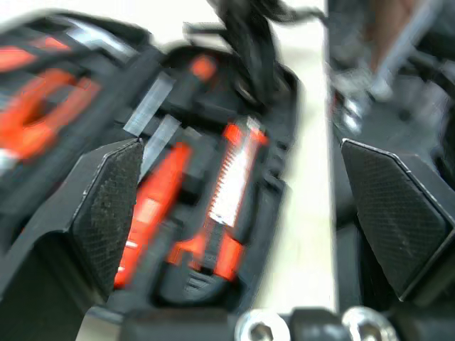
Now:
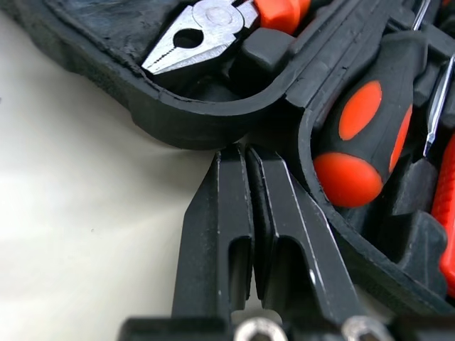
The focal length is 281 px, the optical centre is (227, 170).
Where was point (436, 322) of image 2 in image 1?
on the gripper
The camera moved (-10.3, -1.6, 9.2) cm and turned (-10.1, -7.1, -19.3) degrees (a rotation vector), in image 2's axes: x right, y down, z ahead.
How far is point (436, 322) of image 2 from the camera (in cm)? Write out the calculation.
In image 1: it moves with the camera, so can't triangulate
Estimated depth ~ 4.9 cm
